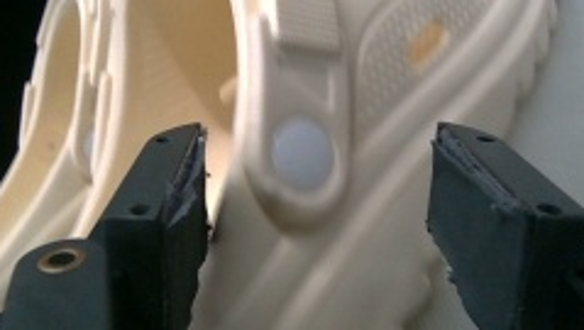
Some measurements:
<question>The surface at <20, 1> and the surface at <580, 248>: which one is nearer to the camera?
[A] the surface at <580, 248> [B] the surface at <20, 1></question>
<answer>A</answer>
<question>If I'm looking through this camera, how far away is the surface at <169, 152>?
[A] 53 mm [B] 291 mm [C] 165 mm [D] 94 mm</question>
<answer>D</answer>
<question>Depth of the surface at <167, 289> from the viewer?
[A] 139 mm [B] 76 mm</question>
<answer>B</answer>
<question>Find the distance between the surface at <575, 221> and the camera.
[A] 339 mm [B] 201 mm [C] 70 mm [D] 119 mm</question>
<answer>C</answer>
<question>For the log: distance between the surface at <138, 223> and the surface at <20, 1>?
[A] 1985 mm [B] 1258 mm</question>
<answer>B</answer>
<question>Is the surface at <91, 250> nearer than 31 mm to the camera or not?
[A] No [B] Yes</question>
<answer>A</answer>
